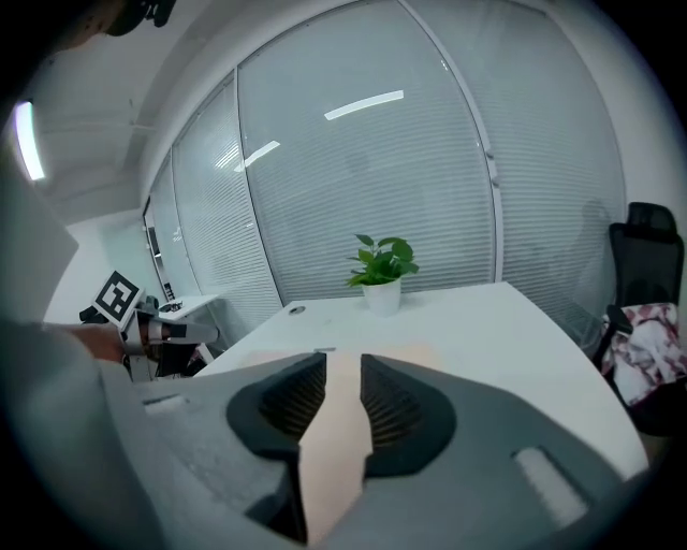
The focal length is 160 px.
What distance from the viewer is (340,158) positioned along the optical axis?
0.579 metres

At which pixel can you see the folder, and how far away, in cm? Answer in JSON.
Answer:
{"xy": [409, 352], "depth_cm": 27.1}

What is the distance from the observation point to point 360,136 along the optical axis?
1.726 ft

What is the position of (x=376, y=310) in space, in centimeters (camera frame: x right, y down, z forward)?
(8.3, 9.8, 41.0)

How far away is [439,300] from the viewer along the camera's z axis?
410 millimetres

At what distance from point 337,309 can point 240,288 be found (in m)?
0.876

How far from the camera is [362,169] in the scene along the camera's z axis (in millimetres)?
569

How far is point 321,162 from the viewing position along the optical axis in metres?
0.608

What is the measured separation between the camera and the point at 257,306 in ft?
3.385

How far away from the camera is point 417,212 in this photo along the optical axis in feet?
1.831

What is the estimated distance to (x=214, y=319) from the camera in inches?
54.16

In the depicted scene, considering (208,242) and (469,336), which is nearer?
(469,336)

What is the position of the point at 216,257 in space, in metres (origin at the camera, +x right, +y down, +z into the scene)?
(-0.960, -0.121, 1.030)

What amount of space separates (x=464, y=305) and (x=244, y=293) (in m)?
1.223

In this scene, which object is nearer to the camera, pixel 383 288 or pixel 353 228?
pixel 383 288

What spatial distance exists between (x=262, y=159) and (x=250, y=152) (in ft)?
0.372

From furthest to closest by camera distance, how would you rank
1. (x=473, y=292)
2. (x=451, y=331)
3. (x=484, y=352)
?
(x=473, y=292) > (x=451, y=331) > (x=484, y=352)

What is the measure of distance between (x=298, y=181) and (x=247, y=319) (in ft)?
3.491
